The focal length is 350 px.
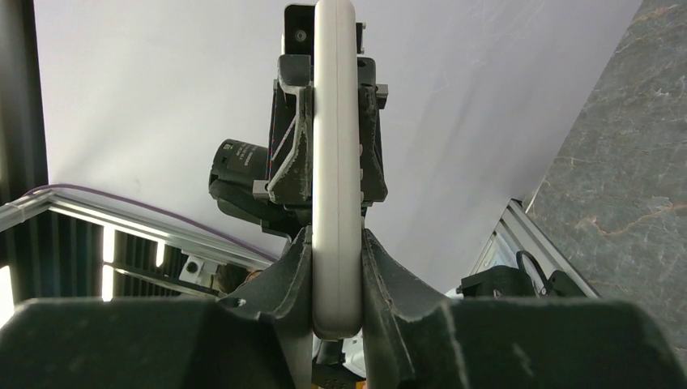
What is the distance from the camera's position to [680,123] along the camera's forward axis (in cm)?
36.9

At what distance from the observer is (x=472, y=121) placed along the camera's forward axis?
615 millimetres

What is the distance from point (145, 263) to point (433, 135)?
403.5 centimetres

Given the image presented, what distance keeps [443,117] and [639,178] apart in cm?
29.8

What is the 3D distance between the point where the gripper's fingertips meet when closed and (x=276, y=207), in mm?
171

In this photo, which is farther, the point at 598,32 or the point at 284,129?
the point at 598,32

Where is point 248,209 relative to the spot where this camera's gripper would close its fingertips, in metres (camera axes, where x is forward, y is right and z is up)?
(0.154, -0.080, 0.005)

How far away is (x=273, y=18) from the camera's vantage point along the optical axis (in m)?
0.577

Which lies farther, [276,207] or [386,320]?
[276,207]

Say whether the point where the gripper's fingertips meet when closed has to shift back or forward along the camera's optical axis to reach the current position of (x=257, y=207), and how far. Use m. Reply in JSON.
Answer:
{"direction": "forward", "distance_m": 0.154}

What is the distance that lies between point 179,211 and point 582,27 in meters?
0.805

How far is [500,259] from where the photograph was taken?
2.093 feet

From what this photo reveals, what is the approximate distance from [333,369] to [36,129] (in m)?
2.010

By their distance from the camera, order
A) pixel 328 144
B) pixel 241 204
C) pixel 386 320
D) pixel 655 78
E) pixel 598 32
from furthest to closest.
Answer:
pixel 598 32
pixel 655 78
pixel 241 204
pixel 328 144
pixel 386 320

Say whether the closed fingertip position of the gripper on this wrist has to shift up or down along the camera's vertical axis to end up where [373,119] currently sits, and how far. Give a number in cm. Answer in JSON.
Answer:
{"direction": "up", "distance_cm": 4.6}

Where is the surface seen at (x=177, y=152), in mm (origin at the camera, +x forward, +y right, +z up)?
(688, -325, 83)

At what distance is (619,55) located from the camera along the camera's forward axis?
1.611ft

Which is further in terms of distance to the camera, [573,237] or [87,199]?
[87,199]

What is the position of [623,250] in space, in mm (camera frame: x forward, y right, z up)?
(389, 316, -63)

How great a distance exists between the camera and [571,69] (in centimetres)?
56.4

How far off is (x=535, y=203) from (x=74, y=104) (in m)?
0.866

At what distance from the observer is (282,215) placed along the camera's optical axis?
318 millimetres

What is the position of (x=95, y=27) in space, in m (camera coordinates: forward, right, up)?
(0.608, -0.433, 0.293)

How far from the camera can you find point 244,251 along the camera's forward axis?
749mm

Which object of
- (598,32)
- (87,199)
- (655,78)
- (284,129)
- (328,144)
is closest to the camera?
(328,144)

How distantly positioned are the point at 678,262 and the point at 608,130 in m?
0.210

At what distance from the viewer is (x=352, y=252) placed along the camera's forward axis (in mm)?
112
